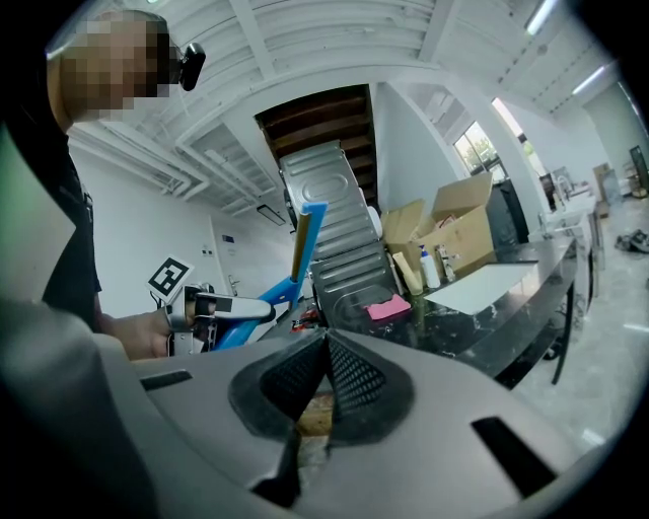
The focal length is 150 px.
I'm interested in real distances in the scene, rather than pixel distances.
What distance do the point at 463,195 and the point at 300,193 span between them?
3.792 feet

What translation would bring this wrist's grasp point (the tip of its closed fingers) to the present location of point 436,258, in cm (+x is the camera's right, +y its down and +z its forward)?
(56.3, -4.2, 56.9)

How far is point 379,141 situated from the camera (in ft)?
5.319

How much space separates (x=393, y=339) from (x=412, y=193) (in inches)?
69.02

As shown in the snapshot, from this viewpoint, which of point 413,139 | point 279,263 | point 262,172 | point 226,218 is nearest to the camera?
point 413,139

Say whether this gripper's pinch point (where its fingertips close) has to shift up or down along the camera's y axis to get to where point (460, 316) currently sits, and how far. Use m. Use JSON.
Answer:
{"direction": "down", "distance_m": 0.107}

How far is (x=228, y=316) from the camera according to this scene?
0.568 feet

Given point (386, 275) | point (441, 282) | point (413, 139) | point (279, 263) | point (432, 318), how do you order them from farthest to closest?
point (279, 263), point (413, 139), point (386, 275), point (441, 282), point (432, 318)

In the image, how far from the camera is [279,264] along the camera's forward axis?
4.212m

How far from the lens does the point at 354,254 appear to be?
0.965m

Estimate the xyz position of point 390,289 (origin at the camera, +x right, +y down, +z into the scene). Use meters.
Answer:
(0.423, 0.213, 0.945)

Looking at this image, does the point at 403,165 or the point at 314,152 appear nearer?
the point at 314,152

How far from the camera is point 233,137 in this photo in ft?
4.506

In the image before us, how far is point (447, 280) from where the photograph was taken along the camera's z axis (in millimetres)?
609

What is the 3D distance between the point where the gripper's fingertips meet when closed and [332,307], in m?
0.899

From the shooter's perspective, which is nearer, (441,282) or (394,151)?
(441,282)

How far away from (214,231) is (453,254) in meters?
2.773

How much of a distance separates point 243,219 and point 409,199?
122.21 inches

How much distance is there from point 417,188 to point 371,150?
2.718 ft

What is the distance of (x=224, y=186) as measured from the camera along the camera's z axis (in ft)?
6.004

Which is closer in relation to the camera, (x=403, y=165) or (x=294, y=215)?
(x=294, y=215)

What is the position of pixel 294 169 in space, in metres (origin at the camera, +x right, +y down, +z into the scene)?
(-0.229, -0.631, 1.008)

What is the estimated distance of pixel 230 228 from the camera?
2.475 meters

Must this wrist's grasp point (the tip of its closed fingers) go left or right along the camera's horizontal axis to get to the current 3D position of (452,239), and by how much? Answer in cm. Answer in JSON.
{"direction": "right", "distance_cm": 66.2}

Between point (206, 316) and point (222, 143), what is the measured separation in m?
2.165

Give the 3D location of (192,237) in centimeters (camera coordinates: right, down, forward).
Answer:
(-171.0, -24.5, 157.9)

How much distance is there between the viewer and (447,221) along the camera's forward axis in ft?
2.341
